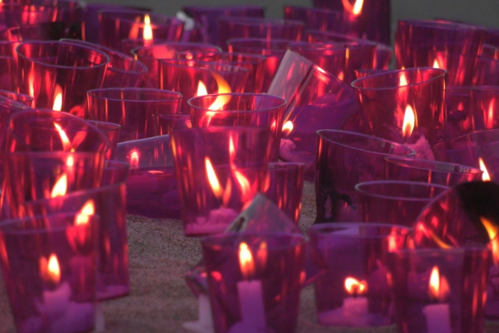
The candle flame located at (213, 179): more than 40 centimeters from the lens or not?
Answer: Yes.
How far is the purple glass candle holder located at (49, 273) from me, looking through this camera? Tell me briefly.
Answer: 71.9 centimeters, roughly.
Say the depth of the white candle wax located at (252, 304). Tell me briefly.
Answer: It's 72.7 centimeters away.
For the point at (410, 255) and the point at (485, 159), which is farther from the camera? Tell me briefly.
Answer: That's the point at (485, 159).
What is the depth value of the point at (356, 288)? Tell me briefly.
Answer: Somewhere near 80.3 centimeters.
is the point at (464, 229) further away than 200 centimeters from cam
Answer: No.
